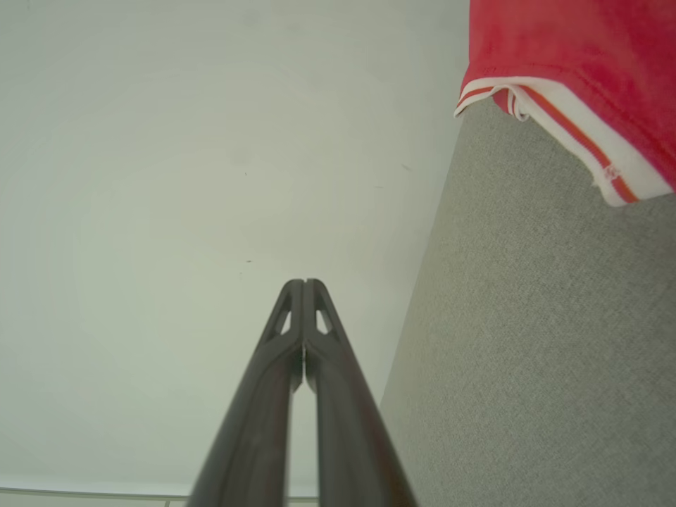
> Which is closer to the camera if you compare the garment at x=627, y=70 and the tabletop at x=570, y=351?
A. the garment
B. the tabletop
A
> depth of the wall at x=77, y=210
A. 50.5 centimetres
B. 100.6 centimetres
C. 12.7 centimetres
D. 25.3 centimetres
A
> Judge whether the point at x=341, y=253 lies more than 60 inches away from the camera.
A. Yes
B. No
B
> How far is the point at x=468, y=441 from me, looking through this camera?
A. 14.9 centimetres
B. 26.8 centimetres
B
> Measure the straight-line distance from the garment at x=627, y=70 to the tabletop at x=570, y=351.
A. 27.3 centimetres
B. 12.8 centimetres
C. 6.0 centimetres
B
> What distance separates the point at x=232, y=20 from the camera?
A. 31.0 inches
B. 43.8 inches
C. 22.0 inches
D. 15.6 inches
D
